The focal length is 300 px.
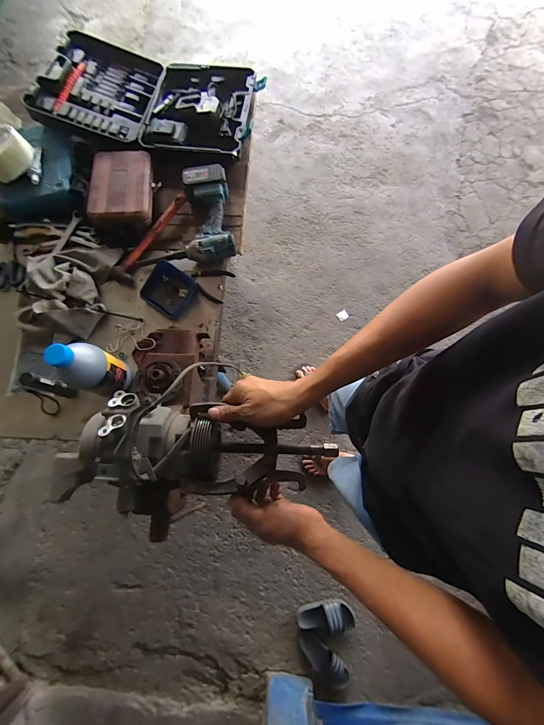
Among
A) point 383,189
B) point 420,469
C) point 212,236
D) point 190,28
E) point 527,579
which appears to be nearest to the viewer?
point 527,579

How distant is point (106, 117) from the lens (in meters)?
0.850

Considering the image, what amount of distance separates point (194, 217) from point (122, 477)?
0.709m

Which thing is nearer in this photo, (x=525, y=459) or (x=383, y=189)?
(x=525, y=459)

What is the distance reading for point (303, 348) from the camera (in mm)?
1496

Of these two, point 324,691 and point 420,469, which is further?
point 324,691

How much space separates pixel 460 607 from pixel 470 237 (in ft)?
5.729

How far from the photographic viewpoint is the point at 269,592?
1244 mm

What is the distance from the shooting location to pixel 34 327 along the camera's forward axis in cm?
71.7

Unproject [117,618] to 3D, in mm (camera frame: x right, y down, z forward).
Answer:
(-626, 1038, 1231)

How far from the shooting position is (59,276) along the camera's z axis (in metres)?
0.735

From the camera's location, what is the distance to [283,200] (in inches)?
66.12

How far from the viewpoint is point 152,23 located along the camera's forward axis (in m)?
1.869

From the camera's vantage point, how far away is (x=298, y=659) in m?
1.194

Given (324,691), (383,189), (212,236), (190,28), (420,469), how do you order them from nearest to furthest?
(420,469), (212,236), (324,691), (383,189), (190,28)

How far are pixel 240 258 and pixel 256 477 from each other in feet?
4.565

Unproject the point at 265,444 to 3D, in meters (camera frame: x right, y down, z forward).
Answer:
(-0.010, 0.120, 0.441)

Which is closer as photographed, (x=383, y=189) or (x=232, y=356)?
(x=232, y=356)

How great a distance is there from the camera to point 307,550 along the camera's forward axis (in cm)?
39.8

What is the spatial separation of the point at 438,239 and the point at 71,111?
1.603 m

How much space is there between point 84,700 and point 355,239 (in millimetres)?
2313

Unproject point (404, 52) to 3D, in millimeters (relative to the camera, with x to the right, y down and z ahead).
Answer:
(793, -1861, 1820)

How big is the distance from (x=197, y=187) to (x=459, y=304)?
2.284ft
